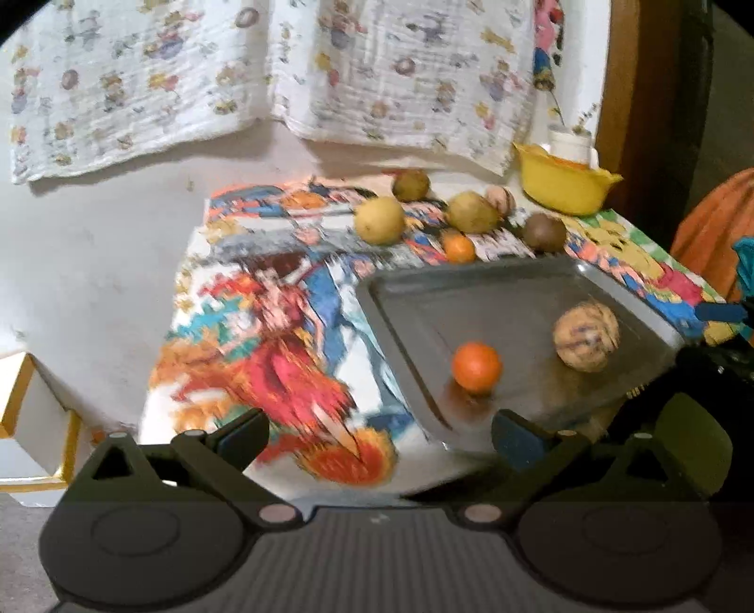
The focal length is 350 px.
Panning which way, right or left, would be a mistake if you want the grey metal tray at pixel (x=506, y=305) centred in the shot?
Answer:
left
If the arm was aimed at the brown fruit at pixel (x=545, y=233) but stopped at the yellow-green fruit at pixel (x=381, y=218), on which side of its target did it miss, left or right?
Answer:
left
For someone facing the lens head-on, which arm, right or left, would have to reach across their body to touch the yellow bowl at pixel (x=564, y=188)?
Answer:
right
